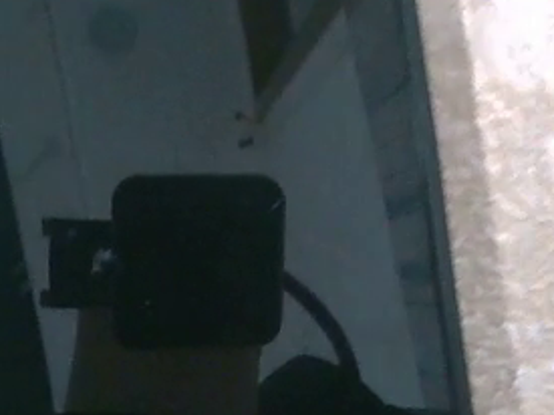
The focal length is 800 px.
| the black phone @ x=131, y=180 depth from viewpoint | 9.5cm |
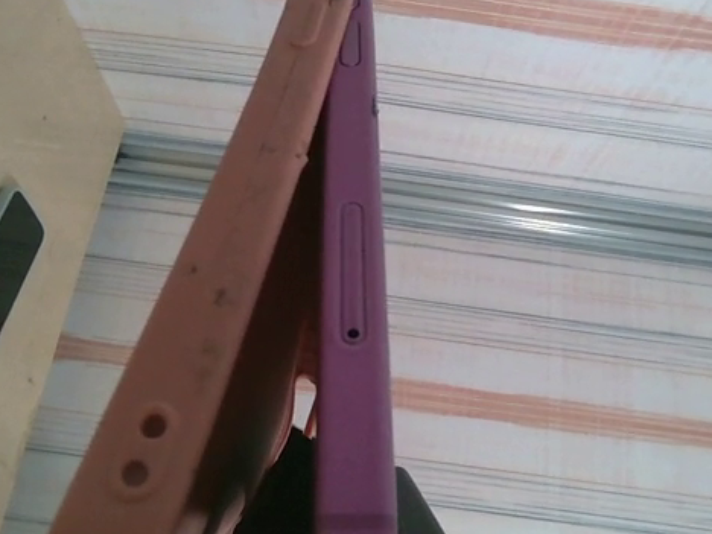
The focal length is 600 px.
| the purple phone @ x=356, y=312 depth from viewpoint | 7.5cm |
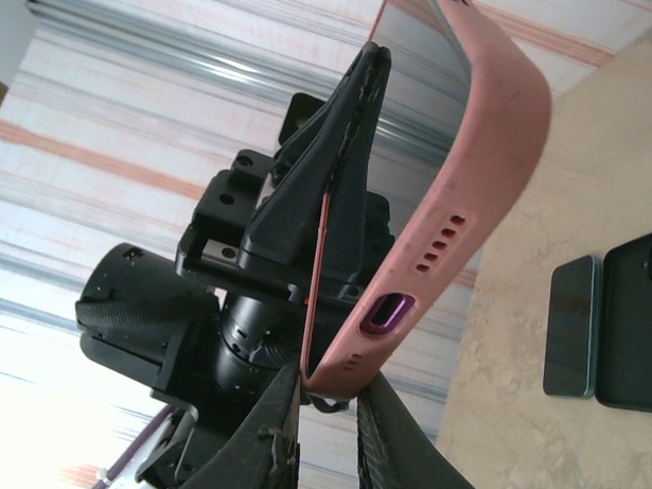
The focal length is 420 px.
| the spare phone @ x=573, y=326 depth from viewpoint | 42.9cm |
